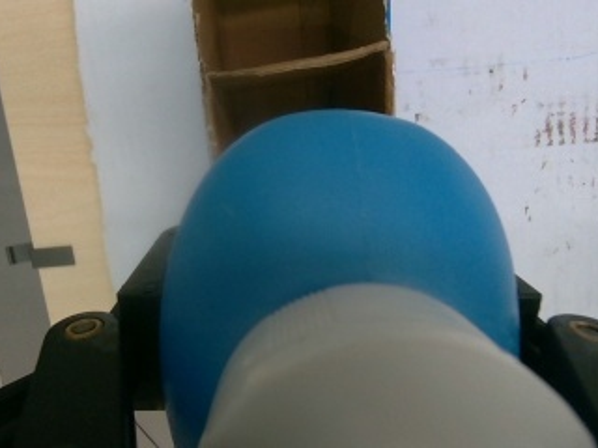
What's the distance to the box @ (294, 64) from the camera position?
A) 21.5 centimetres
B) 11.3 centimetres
A) 21.5 centimetres

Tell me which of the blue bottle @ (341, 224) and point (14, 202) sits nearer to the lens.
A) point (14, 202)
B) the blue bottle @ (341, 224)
B) the blue bottle @ (341, 224)

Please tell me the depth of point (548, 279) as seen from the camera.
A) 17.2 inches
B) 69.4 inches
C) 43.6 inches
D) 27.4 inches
A) 17.2 inches

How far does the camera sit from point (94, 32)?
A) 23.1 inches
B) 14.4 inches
B) 14.4 inches

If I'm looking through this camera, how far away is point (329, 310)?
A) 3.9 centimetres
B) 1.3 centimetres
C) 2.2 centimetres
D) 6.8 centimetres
D) 6.8 centimetres

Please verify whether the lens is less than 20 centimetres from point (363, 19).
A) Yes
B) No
B) No

